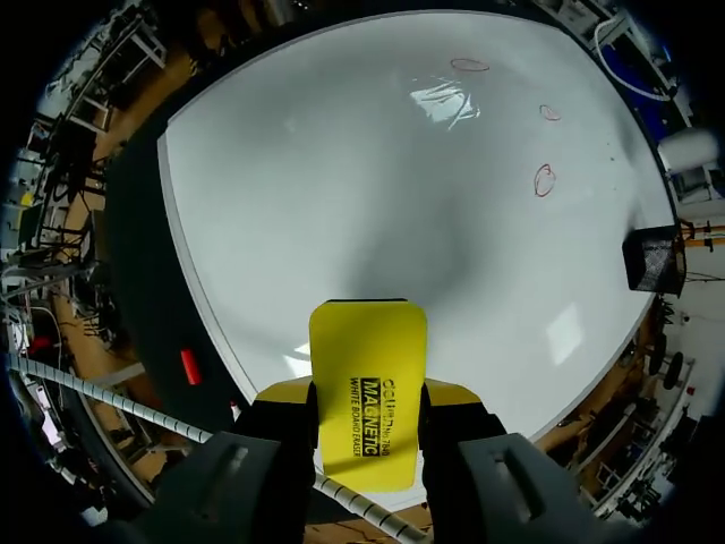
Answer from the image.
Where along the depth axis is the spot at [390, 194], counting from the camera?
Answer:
roughly 182 mm
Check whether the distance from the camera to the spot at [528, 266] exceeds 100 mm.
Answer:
yes
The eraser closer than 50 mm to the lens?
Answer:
no
